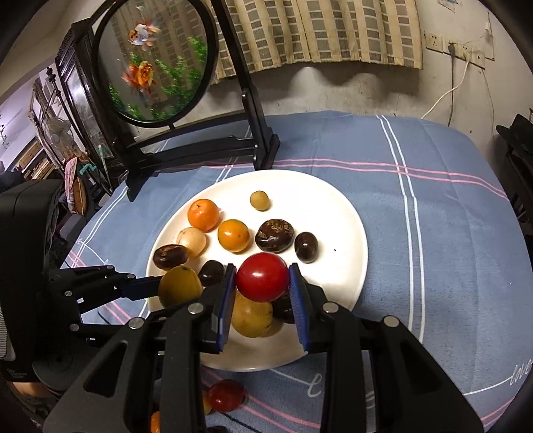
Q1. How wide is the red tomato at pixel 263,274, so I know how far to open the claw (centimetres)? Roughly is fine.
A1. 3

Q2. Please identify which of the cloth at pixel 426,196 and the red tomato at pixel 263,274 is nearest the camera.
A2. red tomato

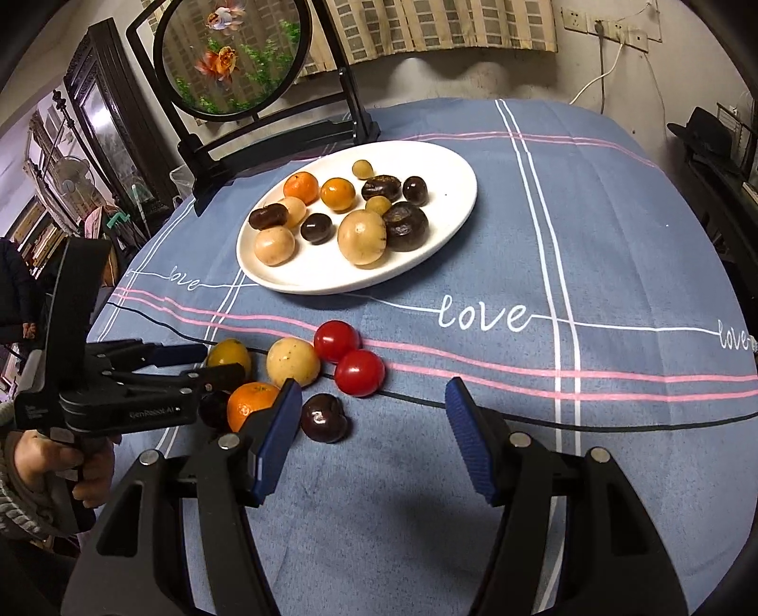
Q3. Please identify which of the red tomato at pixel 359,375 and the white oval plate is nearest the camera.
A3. red tomato

